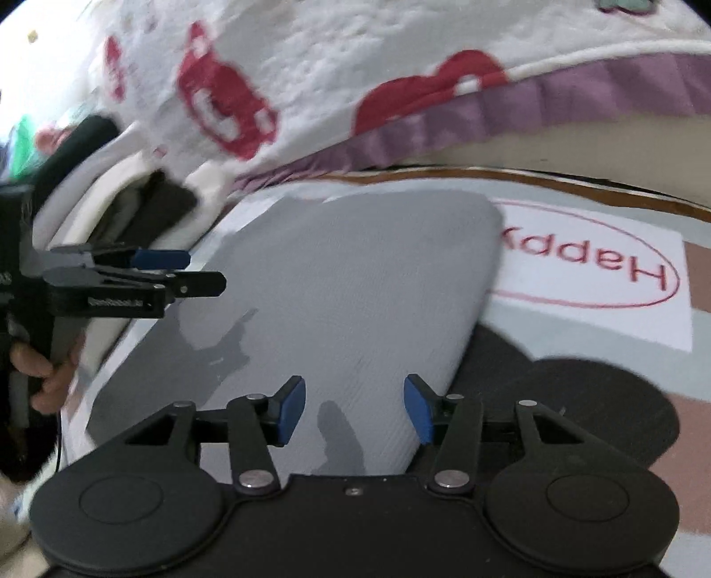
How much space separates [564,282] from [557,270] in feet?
0.038

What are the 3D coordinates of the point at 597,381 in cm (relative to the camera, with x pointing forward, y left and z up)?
(14.1, -13.3, -4.1)

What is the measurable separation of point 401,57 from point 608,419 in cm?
31.5

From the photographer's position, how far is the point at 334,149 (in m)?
0.388

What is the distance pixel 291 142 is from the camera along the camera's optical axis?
0.410 metres

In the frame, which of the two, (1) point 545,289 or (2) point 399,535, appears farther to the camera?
(1) point 545,289

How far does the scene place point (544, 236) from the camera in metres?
0.217

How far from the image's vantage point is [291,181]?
0.464 meters

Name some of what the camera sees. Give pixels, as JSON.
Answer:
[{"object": "grey garment", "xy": [338, 293]}]

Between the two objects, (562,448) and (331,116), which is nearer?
(562,448)

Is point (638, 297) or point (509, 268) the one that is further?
point (509, 268)

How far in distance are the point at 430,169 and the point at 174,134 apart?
55.7cm

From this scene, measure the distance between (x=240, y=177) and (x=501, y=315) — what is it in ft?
1.652

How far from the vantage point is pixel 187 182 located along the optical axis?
1.465 ft

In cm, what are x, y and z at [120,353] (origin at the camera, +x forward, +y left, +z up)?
(37.5, 32.2, -6.6)

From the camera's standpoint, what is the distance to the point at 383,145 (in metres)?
0.339

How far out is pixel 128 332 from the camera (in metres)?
0.402

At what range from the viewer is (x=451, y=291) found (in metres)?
0.192
